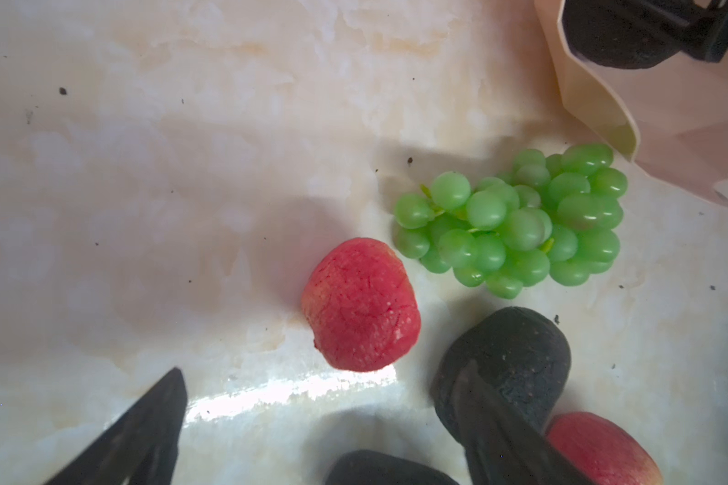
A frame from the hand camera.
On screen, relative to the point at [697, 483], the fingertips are higher.
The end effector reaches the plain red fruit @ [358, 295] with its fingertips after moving 0.017 metres to the right, 0.002 metres up and 0.038 metres forward.
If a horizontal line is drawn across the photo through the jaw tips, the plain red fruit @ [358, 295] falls above it.
